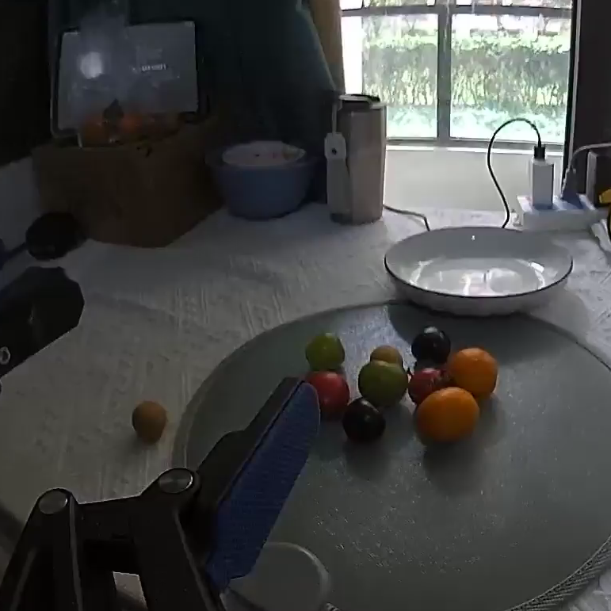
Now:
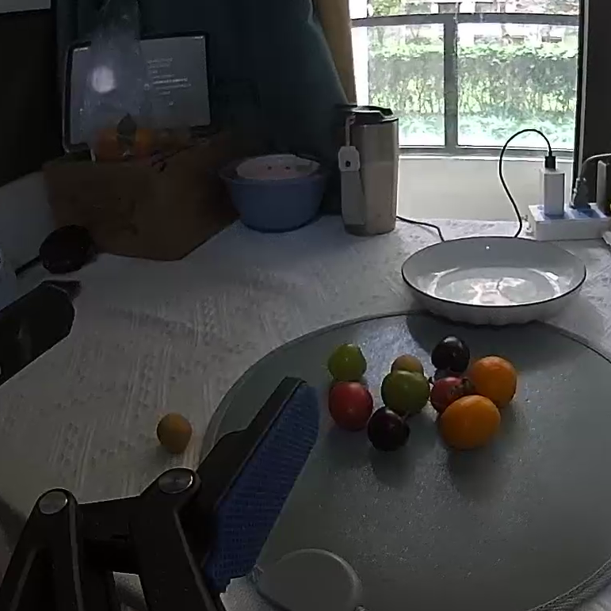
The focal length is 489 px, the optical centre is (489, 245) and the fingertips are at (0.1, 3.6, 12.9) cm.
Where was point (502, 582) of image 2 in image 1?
[476, 581]
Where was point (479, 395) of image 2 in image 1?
[458, 387]
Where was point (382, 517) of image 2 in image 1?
[354, 510]
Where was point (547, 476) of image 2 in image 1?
[527, 472]
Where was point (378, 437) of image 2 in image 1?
[353, 429]
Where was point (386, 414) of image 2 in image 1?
[362, 406]
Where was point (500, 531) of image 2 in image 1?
[476, 527]
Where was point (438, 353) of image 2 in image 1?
[419, 344]
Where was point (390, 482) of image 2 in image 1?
[363, 475]
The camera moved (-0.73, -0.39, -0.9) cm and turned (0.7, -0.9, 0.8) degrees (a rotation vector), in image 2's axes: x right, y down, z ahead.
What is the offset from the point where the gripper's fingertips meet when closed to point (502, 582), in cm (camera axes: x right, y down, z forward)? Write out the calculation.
Same point in image 1: (476, 581)
Lens distortion: too large to triangulate
Depth ≈ 19.7 cm
Right of the camera ≈ 0.6 cm
Down from the camera ≈ 16.4 cm
From the fingertips = (right, down, depth) - fingertips = (0.6, 16.4, 19.7) - (0.1, 3.6, 12.9) = (0.5, 12.8, 6.8) cm
Would the fingertips close on that exact spot? no
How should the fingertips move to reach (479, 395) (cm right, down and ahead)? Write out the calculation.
Same point in image 1: (458, 387)
Lens distortion: too large to triangulate
Depth ≈ 31.1 cm
Right of the camera ≈ -0.7 cm
Down from the camera ≈ 9.8 cm
From the fingertips = (right, down, depth) - fingertips = (-0.7, 9.8, 31.1) - (0.1, 3.6, 12.9) = (-0.8, 6.2, 18.2) cm
Would the fingertips close on that exact spot? no
